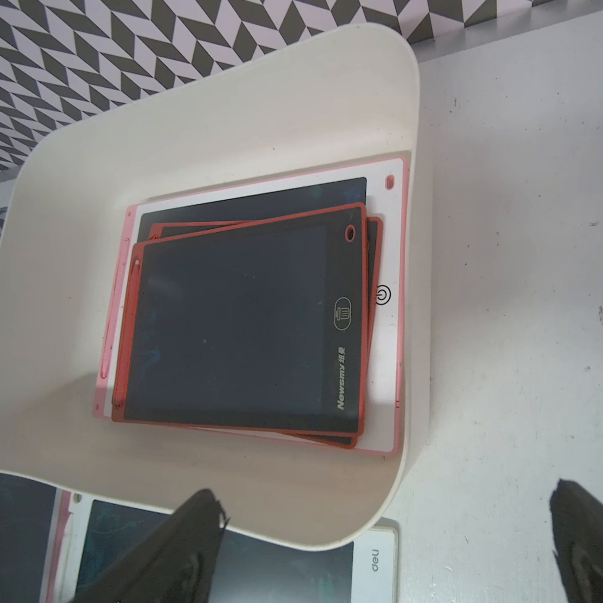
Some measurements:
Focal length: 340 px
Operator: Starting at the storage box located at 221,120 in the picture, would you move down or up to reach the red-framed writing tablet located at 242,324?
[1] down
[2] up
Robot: [1] down
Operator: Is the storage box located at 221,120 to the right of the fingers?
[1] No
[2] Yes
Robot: [1] No
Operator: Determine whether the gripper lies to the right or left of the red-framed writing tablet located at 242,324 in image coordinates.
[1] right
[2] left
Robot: [1] right
